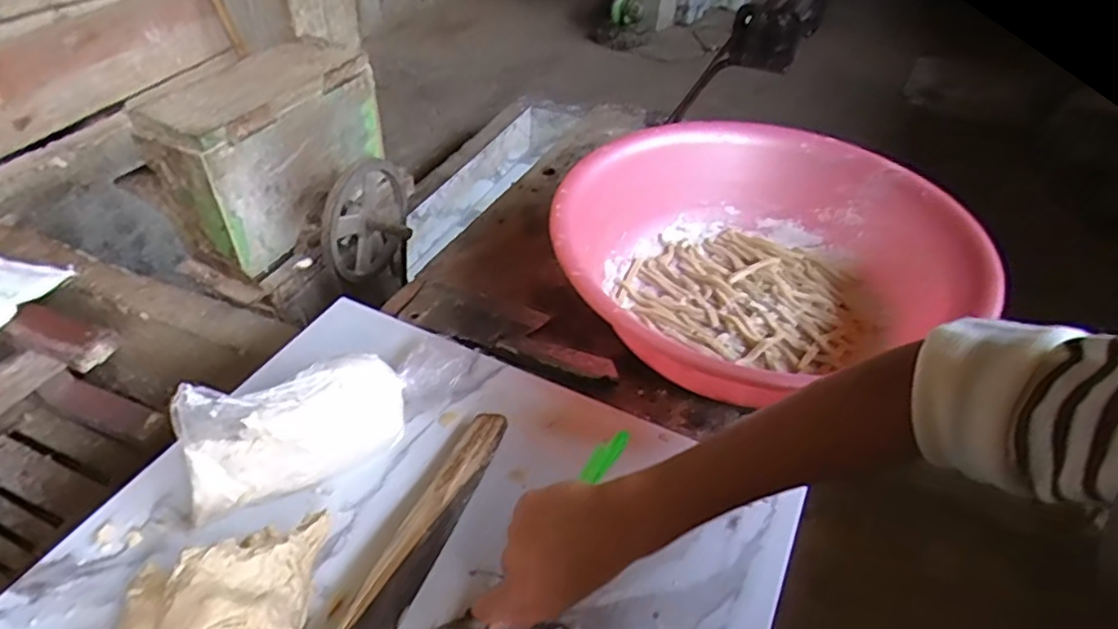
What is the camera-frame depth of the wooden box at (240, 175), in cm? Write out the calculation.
Opposite edges: (148, 166), (370, 63)
Actual span across the line of sight: about 38.3 cm
Span in the image = sqrt((370 - 148)^2 + (166 - 63)^2) = 245 px
Focal length: about 640 px
Depth = focal length * actual span / span in the image = 640 * 38.3 / 245 = 100.0 cm
